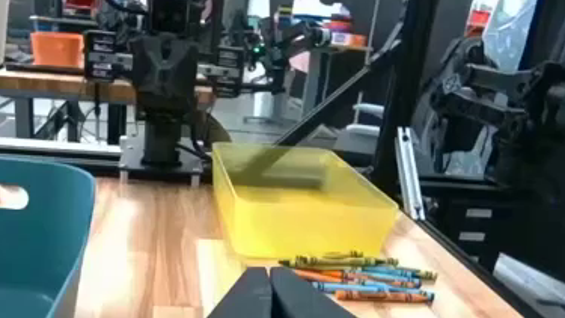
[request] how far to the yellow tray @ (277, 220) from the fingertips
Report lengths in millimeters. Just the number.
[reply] 417
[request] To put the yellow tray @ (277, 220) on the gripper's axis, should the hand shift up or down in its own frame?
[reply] down
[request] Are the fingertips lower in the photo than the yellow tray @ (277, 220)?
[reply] yes
